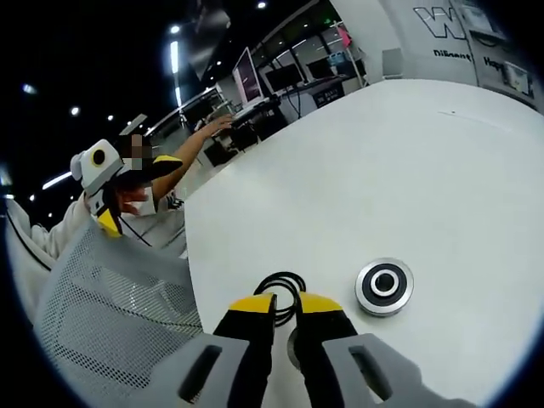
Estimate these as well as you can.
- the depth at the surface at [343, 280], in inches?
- 5.2 in
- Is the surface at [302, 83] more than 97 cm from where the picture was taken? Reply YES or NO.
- YES
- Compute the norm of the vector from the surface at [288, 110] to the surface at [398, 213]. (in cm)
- 224.6 cm
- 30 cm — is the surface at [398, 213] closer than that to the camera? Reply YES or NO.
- YES
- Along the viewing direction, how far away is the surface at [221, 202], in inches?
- 13.6 in
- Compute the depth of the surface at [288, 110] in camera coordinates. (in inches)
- 79.4 in
